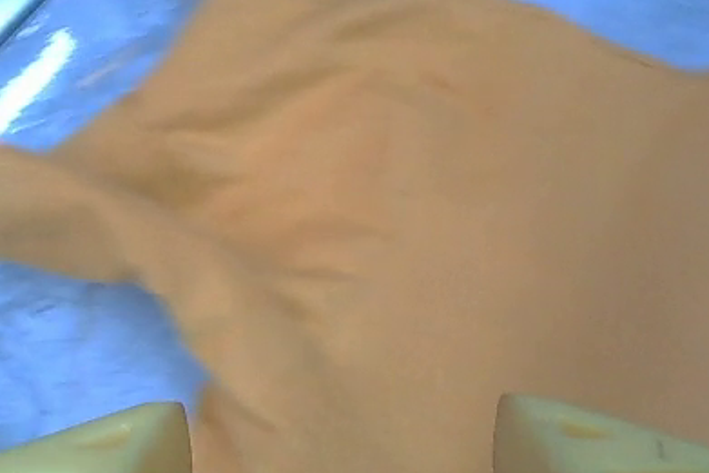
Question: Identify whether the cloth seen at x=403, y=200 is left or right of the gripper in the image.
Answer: right

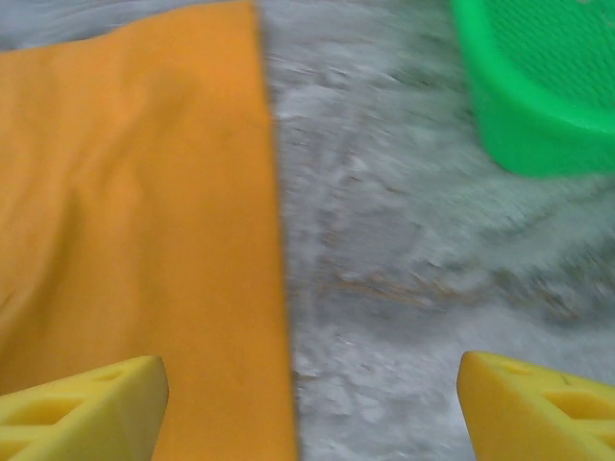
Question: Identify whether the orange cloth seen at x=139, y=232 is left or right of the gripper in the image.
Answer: left

